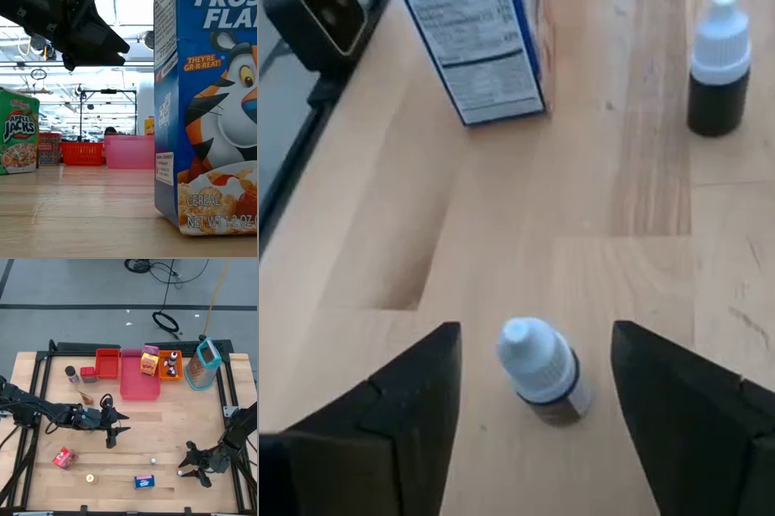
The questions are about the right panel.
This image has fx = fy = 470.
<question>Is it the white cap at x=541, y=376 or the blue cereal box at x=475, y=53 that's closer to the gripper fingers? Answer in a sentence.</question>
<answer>Pretty sure it's the white cap.</answer>
